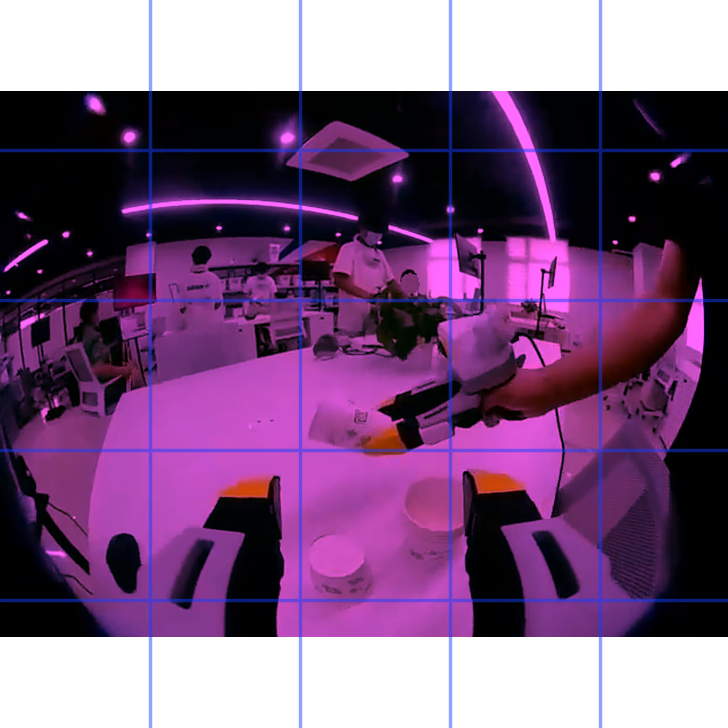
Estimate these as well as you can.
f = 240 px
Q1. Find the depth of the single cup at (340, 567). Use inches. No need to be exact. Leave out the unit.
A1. 6

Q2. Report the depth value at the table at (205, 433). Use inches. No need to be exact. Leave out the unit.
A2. 18

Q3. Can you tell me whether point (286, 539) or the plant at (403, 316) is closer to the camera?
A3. point (286, 539)

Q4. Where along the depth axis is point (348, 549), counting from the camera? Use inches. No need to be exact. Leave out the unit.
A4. 7

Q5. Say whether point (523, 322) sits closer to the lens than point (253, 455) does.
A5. No.

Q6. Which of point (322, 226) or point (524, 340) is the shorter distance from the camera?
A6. point (524, 340)

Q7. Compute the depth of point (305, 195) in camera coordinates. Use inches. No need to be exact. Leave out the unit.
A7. 131

